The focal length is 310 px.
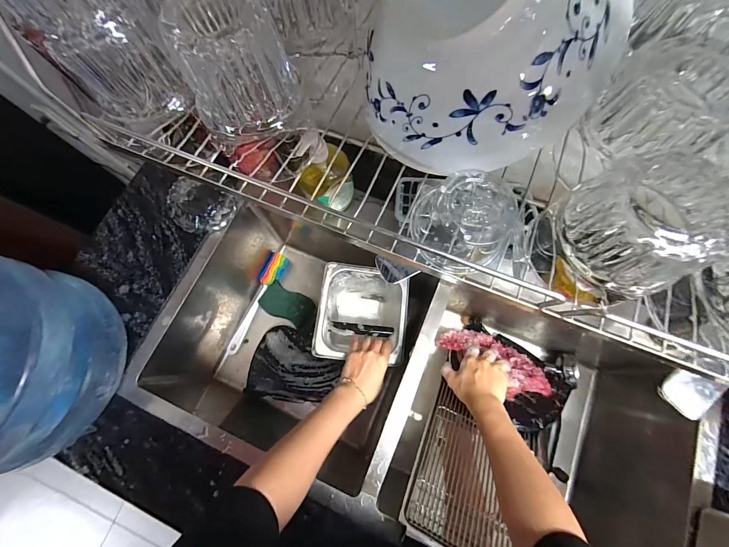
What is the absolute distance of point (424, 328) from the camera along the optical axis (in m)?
0.50

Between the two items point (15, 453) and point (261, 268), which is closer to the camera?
point (15, 453)

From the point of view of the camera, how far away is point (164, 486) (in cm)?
42.8

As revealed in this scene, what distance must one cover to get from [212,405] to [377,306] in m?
0.41

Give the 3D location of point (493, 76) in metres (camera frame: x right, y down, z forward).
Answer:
(0.076, -0.116, 0.182)

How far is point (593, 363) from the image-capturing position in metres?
0.66

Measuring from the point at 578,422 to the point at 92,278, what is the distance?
3.134ft

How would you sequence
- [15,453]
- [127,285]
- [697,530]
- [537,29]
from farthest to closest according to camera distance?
1. [127,285]
2. [697,530]
3. [15,453]
4. [537,29]

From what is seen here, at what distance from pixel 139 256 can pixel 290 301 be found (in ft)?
0.98

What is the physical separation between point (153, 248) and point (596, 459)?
36.11 inches

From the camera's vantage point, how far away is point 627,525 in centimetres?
48.1

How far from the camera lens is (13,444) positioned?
342 mm

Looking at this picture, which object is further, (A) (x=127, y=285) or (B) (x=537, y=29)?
(A) (x=127, y=285)

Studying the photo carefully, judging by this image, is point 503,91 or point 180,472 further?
point 180,472

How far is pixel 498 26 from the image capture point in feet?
0.55

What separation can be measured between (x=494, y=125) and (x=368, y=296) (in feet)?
1.80

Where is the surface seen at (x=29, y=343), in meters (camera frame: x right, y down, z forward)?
(-0.353, 0.074, 0.328)

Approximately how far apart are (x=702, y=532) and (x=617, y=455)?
21.6 centimetres

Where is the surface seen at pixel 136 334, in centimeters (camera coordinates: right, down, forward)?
(-36.1, 9.7, 49.3)

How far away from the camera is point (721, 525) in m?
0.37

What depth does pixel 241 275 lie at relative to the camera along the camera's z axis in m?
0.72

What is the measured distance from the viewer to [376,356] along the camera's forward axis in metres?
0.51

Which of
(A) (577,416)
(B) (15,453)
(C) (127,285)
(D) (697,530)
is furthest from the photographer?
(A) (577,416)
